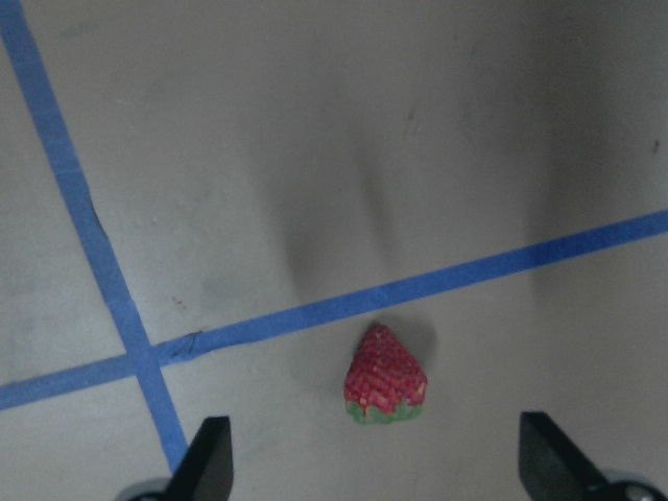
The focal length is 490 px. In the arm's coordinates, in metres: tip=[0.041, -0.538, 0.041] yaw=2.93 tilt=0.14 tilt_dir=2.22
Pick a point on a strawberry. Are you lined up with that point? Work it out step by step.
Strawberry: pixel (386, 380)
Going straight down, the gripper lands at: (364, 401)
Gap right in the image ≈ 0.009 m
Gap up in the image ≈ 0.007 m
Image right, in the arm's axes = (cos(yaw), sin(yaw)) = (cos(2.93), sin(2.93)) = (-0.978, 0.210)
Image up, in the arm's axes = (-sin(yaw), cos(yaw)) = (-0.210, -0.978)
Move = gap right × image right + gap up × image up = 0.009 × (-0.978, 0.210) + 0.007 × (-0.210, -0.978) = (-0.010, -0.005) m
Target = tip + move = (0.041, -0.538) + (-0.010, -0.005) = (0.031, -0.543) m
Distance to move = √((-0.010)² + (-0.005)²) = 0.011 m
Lined up (within 0.02 m)? 0.011 < 0.02, so yes
